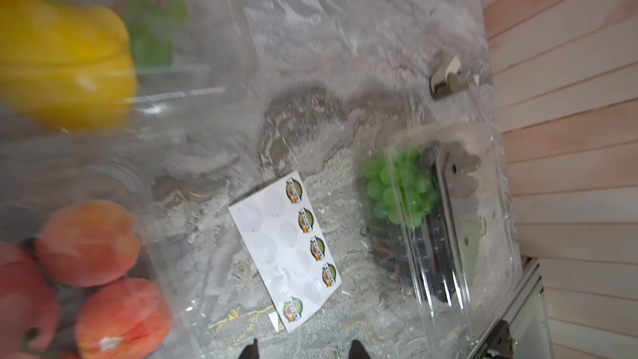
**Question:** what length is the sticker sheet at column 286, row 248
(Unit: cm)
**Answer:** About 12.0 cm

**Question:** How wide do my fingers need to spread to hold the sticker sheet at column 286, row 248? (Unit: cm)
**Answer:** About 7.2 cm

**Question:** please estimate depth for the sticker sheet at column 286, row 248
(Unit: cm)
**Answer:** About 22.6 cm

